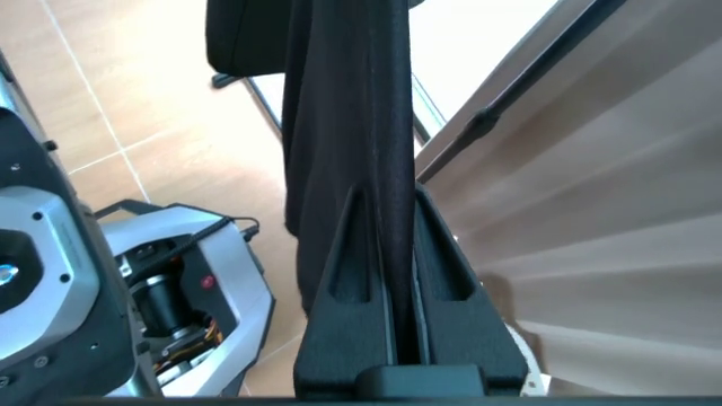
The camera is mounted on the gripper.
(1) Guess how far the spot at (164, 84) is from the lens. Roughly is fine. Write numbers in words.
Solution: forty-seven inches
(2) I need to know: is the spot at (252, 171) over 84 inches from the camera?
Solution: no
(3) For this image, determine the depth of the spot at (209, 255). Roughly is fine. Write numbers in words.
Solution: thirty-five inches
